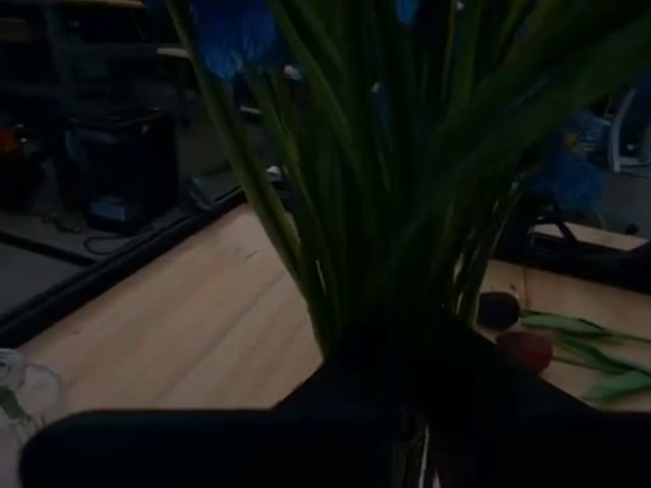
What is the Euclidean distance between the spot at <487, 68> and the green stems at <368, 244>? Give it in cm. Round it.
4
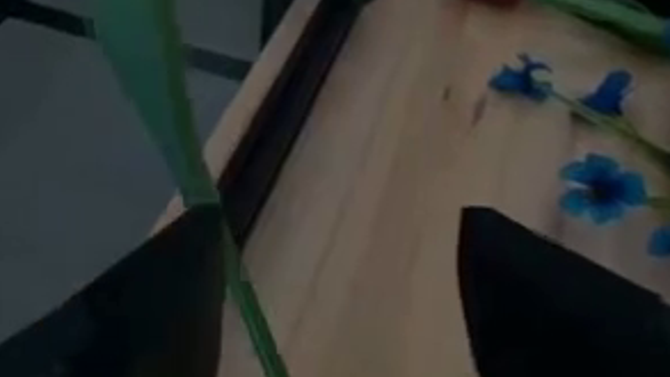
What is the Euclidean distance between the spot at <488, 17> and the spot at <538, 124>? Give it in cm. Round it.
9
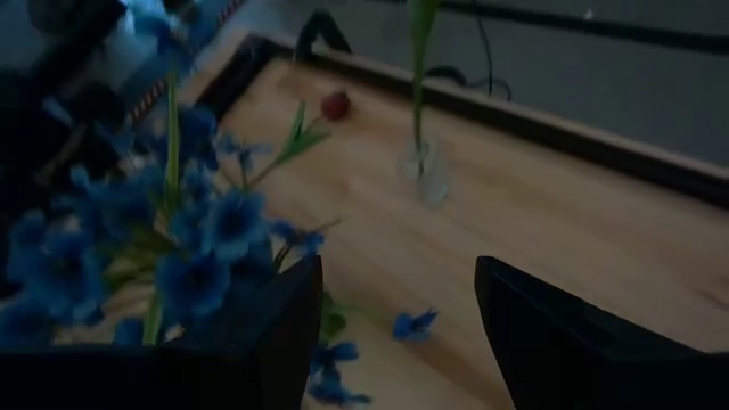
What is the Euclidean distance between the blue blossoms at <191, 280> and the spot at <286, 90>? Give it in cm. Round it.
53
